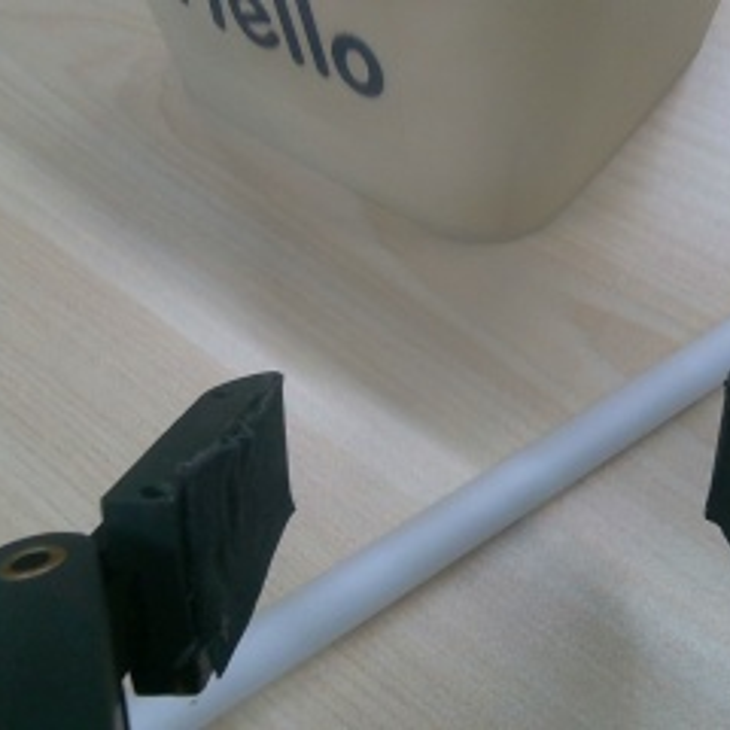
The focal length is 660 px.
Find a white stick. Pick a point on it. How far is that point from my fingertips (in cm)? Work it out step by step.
Where the fingertips would meet: at (492, 403), depth ~ 11.2 cm
White stick: at (412, 555), depth ~ 14.0 cm
Forward = object depth - fingertip depth = 14.0 - 11.2 = 2.8 cm
Right of the fingertips ~ -1.5 cm
Down from the fingertips ~ 3.4 cm
Total distance = sqrt(forward**2 + right**2 + down**2) = sqrt(2.8**2 + (-1.5)**2 + 3.4**2) = 4.7 cm
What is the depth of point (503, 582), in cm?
13.8
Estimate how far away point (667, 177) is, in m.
0.194
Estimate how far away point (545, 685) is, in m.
0.128
